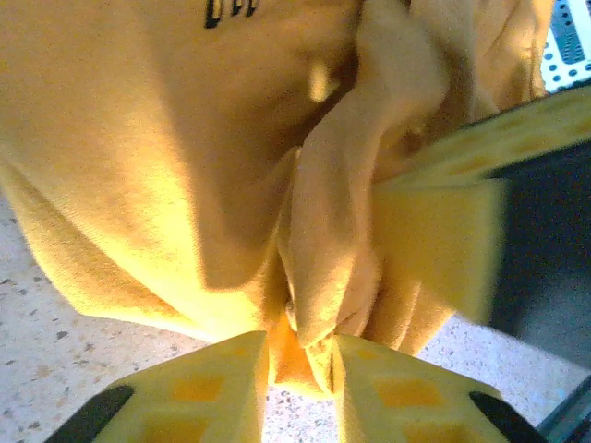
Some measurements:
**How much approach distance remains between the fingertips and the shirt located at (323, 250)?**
Looks like 0.6 inches.

